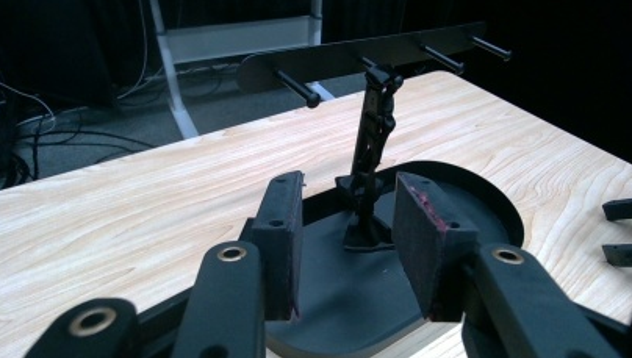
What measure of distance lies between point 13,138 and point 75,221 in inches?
57.06

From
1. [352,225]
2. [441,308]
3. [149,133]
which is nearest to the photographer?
[441,308]

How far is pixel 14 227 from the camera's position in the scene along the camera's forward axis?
339 millimetres

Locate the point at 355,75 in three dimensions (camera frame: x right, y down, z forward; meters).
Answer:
(0.248, -0.644, 2.122)

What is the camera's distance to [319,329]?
27.7 centimetres

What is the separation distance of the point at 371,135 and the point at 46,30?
1.57 metres

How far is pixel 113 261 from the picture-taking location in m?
0.32

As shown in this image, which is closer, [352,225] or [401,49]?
[401,49]

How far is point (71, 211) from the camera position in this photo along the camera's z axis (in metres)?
0.36

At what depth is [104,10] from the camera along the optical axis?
5.126 feet

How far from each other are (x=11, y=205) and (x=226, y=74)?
1.78m

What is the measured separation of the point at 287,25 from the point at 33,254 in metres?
1.62

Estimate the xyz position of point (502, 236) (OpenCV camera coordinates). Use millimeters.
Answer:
(200, 62, 361)

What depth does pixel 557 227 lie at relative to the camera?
0.38 meters

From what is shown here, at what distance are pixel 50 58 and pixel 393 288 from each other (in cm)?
166.5

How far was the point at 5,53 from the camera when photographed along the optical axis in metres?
1.45

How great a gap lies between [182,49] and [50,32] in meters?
0.47

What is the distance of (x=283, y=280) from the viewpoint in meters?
0.08

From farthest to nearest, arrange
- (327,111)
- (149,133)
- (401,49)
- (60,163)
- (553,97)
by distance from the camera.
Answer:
(149,133) → (60,163) → (553,97) → (327,111) → (401,49)

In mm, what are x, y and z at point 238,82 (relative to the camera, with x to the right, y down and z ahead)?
(-45, -56, 196)

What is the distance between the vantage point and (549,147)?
49.6cm

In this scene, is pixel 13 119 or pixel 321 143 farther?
pixel 13 119

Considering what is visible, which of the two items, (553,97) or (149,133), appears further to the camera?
(149,133)
